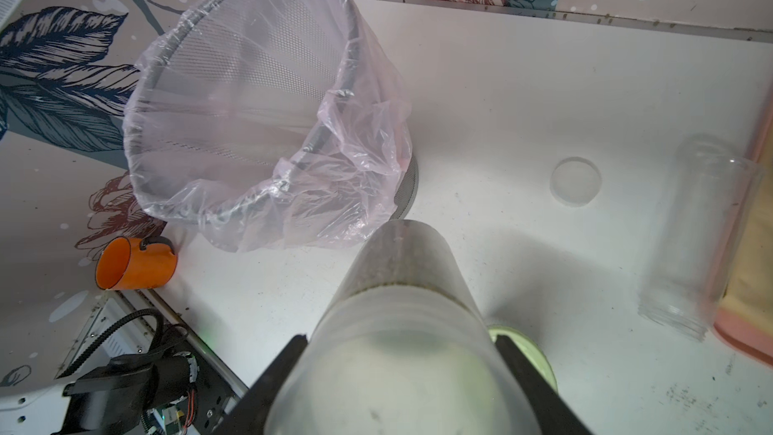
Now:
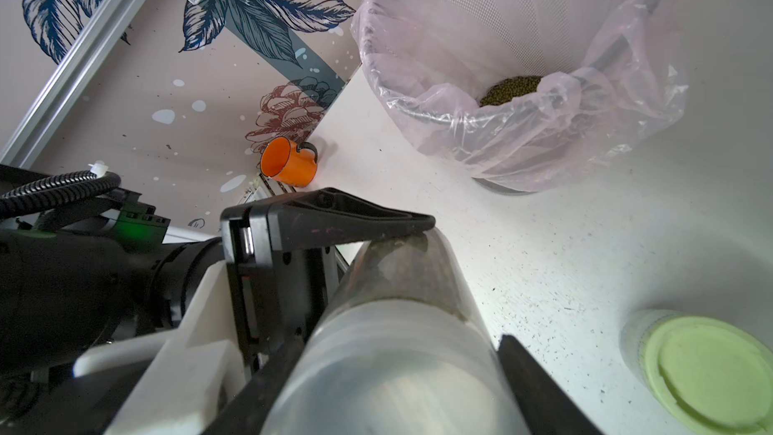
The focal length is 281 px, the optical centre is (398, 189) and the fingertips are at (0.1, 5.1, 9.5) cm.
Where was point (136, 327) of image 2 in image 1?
out of view
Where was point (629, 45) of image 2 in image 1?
[328, 127]
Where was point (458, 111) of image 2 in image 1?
[203, 209]
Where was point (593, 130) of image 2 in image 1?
[363, 188]
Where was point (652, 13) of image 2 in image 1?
[347, 96]
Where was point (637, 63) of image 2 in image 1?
[341, 140]
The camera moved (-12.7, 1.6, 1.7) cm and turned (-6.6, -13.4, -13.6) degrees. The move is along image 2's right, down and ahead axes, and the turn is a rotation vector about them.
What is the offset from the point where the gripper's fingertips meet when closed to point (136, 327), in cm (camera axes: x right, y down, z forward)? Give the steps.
Match in image 1: out of view, so can't triangulate
Estimated depth ≈ 14.3 cm
Right of the camera ≈ -13.4 cm
Down from the camera ≈ 6.6 cm
Offset = (right, down, depth) - fingertips = (-13.4, 6.6, 14.3) - (0.1, 5.1, 9.5) = (-13.5, 1.5, 4.8) cm
Would closing now pinch that exact spot? no
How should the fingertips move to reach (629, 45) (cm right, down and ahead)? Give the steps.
Match in image 1: (328, 127)
Lens distortion: small
Without the rotation = (328, 127) rotated by (6.6, 13.4, 13.6) degrees = (414, 87)
Shift in x = 414 - 629 = -215 px
Pixels from centre = 414 - 398 = 16 px
Depth = (focal length × move right - pixels from centre × move ahead) / shift = (281 × (-12.7) - 16 × 1.7) / (-215) = (-3568.7 - 27.2) / (-215) = -3595.9 / (-215) = 16.7 cm
Right of the camera ≈ 13.8 cm
Down from the camera ≈ -8.0 cm
Offset = (right, down, depth) - fingertips = (13.8, -8.0, 16.7) - (0.1, 5.1, 9.5) = (13.7, -13.1, 7.2) cm
Would closing now pinch that exact spot? no
